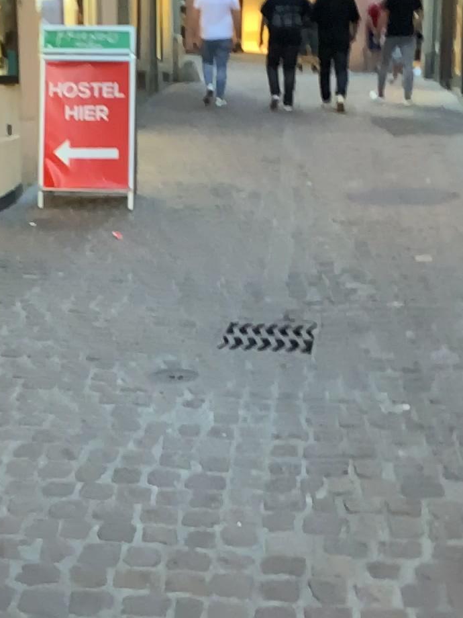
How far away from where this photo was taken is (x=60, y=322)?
171 inches

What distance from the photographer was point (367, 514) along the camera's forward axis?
9.04ft

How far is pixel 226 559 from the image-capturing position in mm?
2555

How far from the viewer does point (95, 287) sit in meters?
4.89

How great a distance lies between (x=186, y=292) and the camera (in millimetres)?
4838

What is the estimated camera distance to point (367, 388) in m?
3.63

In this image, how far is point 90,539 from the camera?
263 cm

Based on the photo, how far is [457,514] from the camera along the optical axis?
8.98 ft

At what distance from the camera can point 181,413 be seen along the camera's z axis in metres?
3.42
